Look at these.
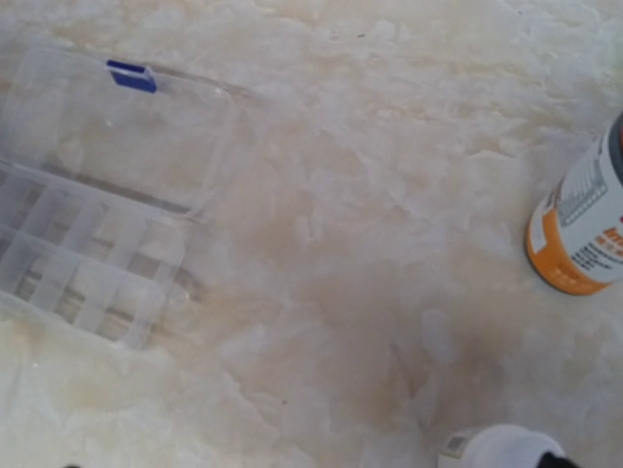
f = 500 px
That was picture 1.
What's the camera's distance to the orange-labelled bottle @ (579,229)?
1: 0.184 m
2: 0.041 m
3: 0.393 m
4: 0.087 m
1: 0.184 m
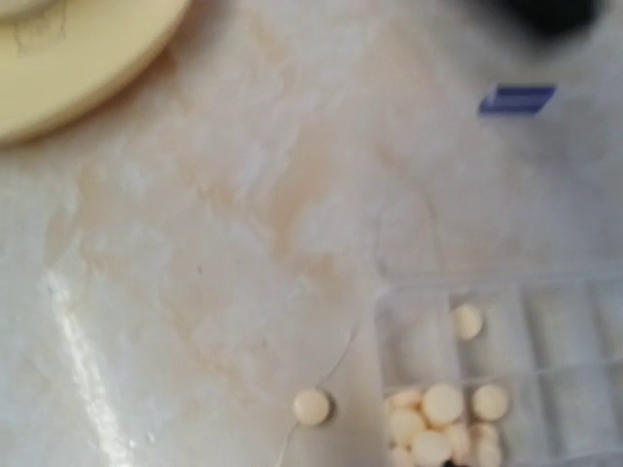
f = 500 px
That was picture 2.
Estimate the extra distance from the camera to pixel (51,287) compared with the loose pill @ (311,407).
0.025 m
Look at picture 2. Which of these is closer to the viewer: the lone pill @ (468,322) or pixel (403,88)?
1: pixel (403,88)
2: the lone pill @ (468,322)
2: the lone pill @ (468,322)
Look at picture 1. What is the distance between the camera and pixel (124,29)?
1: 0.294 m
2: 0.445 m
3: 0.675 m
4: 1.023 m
1: 0.294 m
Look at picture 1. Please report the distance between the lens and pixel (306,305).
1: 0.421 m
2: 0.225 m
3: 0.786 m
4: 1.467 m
2: 0.225 m
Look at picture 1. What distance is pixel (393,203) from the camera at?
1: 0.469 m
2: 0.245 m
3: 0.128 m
2: 0.245 m
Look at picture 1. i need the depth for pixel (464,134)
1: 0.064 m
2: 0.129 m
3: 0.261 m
3: 0.261 m
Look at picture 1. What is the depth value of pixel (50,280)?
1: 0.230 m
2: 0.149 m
1: 0.230 m
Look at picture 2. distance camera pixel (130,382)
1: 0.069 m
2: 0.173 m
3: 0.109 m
2: 0.173 m
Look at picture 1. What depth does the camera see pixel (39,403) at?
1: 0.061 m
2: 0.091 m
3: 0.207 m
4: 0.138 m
3: 0.207 m
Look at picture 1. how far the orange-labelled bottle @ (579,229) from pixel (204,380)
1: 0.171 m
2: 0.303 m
1: 0.171 m
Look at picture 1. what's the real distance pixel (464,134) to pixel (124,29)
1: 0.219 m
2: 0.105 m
1: 0.219 m
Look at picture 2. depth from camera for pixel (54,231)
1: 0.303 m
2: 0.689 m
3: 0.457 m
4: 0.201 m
4: 0.201 m
